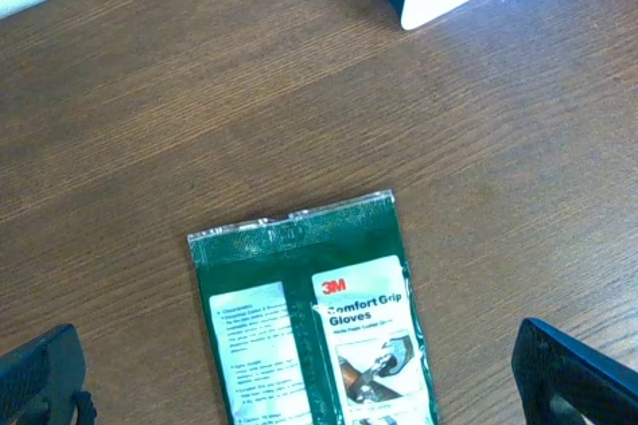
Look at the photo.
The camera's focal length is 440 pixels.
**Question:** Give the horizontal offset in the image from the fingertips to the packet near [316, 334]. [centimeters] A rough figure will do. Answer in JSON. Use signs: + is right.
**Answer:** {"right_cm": 1}

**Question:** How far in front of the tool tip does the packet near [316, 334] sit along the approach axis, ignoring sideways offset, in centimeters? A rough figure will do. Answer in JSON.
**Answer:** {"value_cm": 14}

